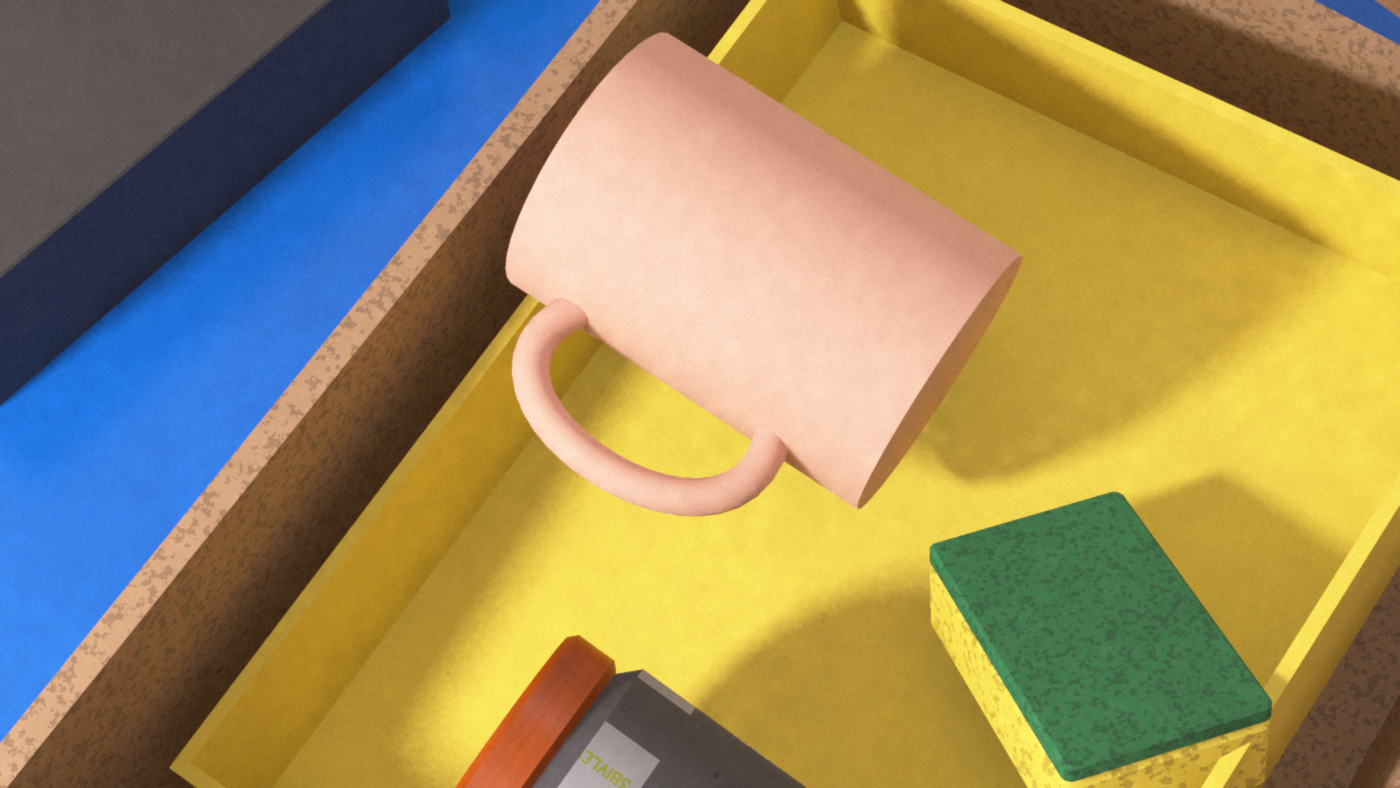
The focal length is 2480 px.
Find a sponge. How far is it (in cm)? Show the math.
Location: (1094, 652)
Edge pixels: (992, 725), (1200, 602)
Apparent span = sqrt((1200 - 992)^2 + (725 - 602)^2) = 242 px
Actual span: about 6.1 cm
Distance = focal length * actual span / apparent span = 2480 * 6.1 / 242 = 62.5 cm
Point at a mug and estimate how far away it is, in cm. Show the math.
Location: (744, 282)
Edge pixels: (610, 493), (833, 138)
Apparent span = sqrt((833 - 610)^2 + (493 - 138)^2) = 419 px
Actual span: about 11.0 cm
Distance = focal length * actual span / apparent span = 2480 * 11.0 / 419 = 65.1 cm
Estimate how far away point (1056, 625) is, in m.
0.622
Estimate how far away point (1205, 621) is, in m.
0.619
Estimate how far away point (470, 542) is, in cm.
72.2
